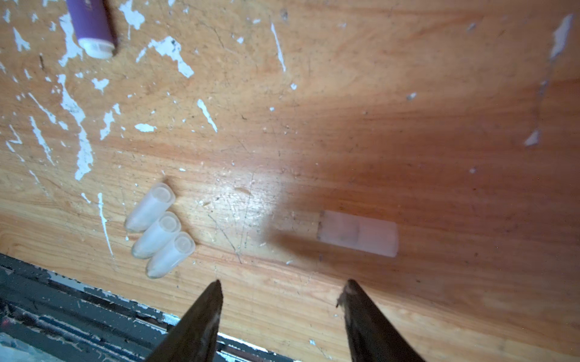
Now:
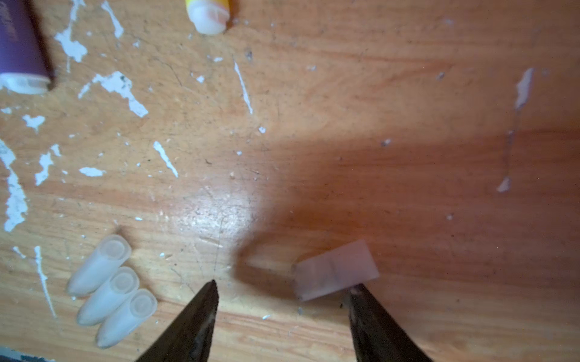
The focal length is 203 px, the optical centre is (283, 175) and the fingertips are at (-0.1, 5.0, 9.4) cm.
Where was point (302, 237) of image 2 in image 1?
[325, 188]
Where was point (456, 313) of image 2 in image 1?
[474, 266]
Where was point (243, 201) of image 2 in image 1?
[273, 154]
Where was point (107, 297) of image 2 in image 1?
[155, 235]
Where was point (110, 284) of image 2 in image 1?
[159, 223]
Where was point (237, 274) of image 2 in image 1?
[265, 221]
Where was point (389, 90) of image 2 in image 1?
[418, 43]
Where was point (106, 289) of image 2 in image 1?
[155, 228]
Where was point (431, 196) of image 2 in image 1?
[454, 149]
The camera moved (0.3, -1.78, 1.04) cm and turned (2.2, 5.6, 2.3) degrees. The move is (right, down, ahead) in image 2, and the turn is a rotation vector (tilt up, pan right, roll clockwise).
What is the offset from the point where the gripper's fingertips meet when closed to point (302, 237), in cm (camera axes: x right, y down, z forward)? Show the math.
Match in image 1: (325, 188)
Lens distortion: small, but non-square pixels can throw off triangulation
Estimated depth ≈ 9.7 cm
Right of the camera = (x - centre x) · depth / focal length = (302 - 283) · 9.7 / 203 = 0.9 cm
Down from the camera = (y - centre y) · depth / focal length = (237 - 175) · 9.7 / 203 = 3.0 cm
Offset = (right, down, depth) - fingertips = (0.9, 3.0, 9.7) - (-0.1, 5.0, 9.4) = (1.0, -2.0, 0.3) cm
Would closing now pinch that exact spot? no
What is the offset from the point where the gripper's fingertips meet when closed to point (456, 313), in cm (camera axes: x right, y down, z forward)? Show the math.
Match in image 1: (474, 266)
Lens distortion: small
Corrected for the turn = (474, 266) rotated by (-2.2, -5.6, -2.3) degrees = (446, 261)
Disparity in y = 261 - 313 = -52 px
Pixels from centre = 261 - 175 = 86 px
Depth = (focal length · move down - pixels from centre · move ahead) / disparity = (203 · (-1.78) - 86 · 1.04) / (-52) = (-361.34 - 89.44) / (-52) = -450.78 / (-52) = 8.7 cm
Right of the camera ≈ 7.4 cm
Down from the camera ≈ 5.5 cm
Offset = (right, down, depth) - fingertips = (7.4, 5.5, 8.7) - (-0.1, 5.0, 9.4) = (7.5, 0.5, -0.7) cm
Would closing now pinch that exact spot? no
